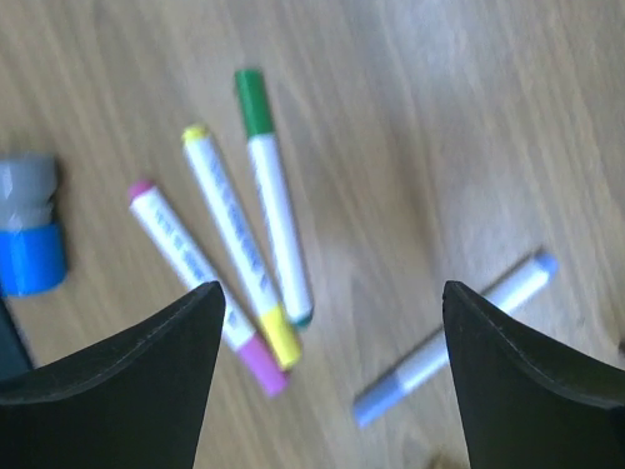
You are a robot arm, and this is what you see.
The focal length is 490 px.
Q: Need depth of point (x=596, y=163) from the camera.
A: 20.7 cm
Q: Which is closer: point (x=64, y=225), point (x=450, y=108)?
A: point (x=450, y=108)
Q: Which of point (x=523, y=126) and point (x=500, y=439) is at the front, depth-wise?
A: point (x=500, y=439)
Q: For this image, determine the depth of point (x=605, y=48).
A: 19.6 cm
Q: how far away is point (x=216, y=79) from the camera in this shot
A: 22.8 cm
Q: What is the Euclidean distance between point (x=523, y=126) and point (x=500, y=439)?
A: 15.7 cm
